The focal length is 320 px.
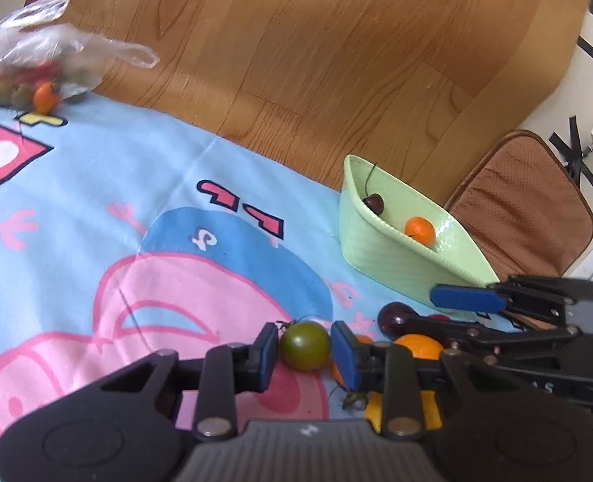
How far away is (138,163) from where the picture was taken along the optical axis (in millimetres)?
239

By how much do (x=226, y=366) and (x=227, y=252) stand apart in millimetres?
128

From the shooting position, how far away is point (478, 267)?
0.305 metres

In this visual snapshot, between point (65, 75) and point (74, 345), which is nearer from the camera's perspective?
point (74, 345)

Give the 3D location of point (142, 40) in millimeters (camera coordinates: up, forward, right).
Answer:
(266, 328, -205)

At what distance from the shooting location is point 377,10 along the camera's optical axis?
0.294 m

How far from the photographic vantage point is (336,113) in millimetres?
393

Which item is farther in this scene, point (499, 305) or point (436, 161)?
point (436, 161)

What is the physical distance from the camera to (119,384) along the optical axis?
0.072 metres

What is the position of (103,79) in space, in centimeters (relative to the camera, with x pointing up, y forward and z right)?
(19.2, 29.4, -22.9)

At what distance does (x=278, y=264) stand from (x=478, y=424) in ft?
0.595

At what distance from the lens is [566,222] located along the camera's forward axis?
445 mm

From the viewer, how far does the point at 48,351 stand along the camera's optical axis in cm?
10.3

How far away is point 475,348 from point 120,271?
0.662ft

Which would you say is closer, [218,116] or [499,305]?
[499,305]

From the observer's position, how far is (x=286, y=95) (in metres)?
0.378

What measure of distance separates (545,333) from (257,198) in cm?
24.7

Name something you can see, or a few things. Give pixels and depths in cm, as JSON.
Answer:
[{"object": "cartoon blanket", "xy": [85, 201], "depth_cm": 17.9}]
